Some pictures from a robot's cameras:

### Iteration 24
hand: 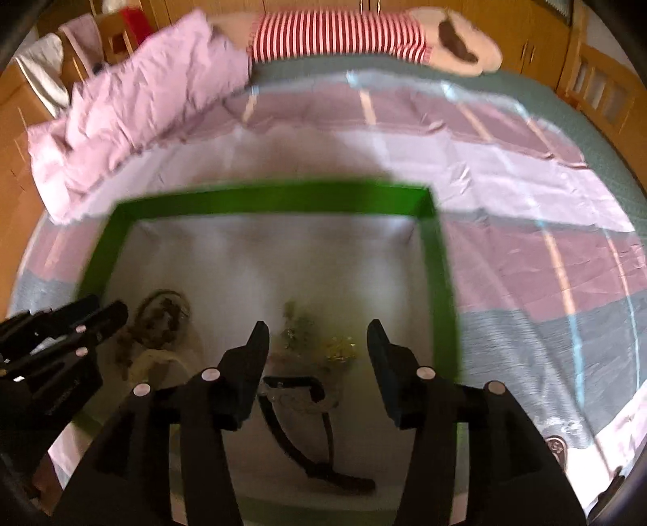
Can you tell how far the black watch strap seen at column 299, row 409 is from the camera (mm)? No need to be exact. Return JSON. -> {"result_mm": 133}
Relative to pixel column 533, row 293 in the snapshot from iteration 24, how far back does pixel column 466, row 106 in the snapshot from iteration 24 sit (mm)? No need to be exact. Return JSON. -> {"result_mm": 174}

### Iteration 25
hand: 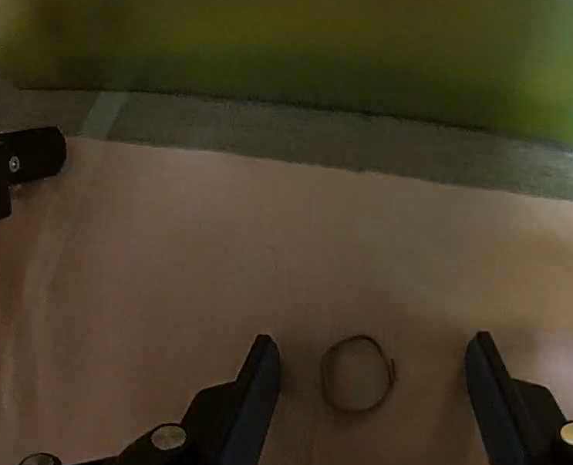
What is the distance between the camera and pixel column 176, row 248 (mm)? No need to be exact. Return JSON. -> {"result_mm": 147}
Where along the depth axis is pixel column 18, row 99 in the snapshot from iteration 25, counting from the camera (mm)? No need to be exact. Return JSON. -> {"result_mm": 197}
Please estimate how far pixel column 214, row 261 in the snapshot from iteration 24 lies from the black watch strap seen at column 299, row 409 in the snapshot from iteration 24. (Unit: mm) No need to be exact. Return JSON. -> {"result_mm": 150}

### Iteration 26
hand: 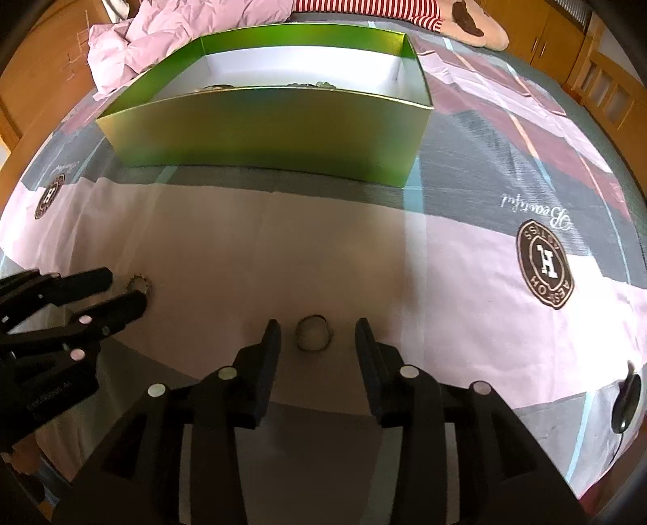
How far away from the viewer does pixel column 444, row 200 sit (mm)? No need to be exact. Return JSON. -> {"result_mm": 168}
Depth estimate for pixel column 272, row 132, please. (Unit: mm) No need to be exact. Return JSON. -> {"result_mm": 143}
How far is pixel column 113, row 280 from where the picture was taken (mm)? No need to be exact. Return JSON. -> {"result_mm": 142}
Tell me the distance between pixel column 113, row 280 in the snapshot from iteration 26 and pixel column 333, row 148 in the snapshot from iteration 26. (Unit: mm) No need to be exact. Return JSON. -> {"result_mm": 188}
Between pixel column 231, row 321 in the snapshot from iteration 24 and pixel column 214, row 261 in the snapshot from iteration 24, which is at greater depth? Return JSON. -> {"result": "pixel column 214, row 261 in the snapshot from iteration 24"}
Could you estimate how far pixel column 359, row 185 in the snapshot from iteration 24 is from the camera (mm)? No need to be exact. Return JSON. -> {"result_mm": 154}
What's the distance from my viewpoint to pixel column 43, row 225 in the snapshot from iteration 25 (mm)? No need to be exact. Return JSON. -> {"result_mm": 163}
